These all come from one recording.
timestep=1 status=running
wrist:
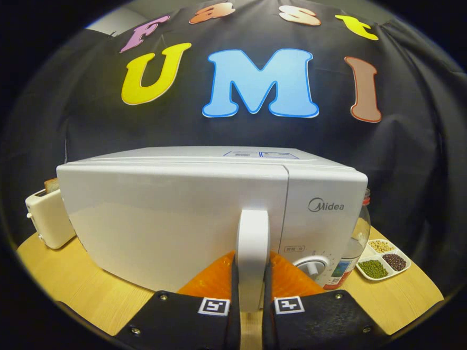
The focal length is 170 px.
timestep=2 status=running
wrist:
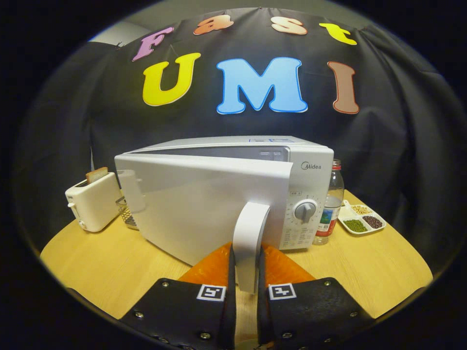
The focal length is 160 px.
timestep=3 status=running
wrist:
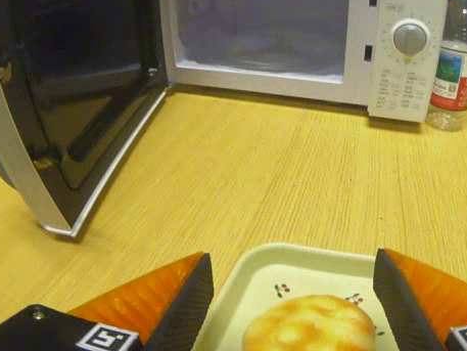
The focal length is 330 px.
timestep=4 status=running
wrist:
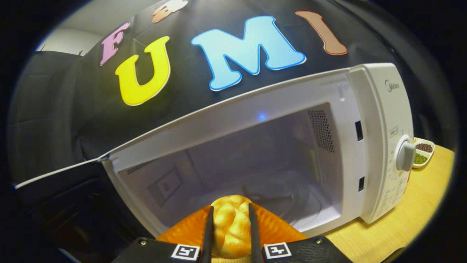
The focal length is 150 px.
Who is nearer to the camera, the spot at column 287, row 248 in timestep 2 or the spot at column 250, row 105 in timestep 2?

spot at column 287, row 248 in timestep 2

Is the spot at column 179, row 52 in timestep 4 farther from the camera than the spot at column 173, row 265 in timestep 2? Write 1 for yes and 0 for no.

1

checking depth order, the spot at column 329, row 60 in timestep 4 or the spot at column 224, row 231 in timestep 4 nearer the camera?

spot at column 224, row 231 in timestep 4

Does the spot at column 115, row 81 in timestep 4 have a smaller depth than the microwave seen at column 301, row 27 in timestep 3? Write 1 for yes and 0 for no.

0

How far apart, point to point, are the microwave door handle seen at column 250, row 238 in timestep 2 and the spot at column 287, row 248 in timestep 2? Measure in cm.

23.0

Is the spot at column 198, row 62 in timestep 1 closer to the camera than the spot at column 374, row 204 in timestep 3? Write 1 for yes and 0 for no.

0

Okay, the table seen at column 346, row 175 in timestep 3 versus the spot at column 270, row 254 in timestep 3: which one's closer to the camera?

spot at column 270, row 254 in timestep 3

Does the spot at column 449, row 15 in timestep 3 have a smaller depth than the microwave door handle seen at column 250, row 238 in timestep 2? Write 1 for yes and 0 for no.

0

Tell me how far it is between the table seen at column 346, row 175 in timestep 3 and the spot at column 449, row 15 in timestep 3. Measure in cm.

25.3

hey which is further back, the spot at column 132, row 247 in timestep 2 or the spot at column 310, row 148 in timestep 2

spot at column 132, row 247 in timestep 2

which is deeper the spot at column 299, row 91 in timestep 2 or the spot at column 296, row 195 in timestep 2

spot at column 299, row 91 in timestep 2

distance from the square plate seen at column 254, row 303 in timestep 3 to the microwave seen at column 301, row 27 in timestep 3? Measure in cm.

35.8

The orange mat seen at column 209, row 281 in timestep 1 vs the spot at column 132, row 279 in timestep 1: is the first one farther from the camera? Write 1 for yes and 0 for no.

0

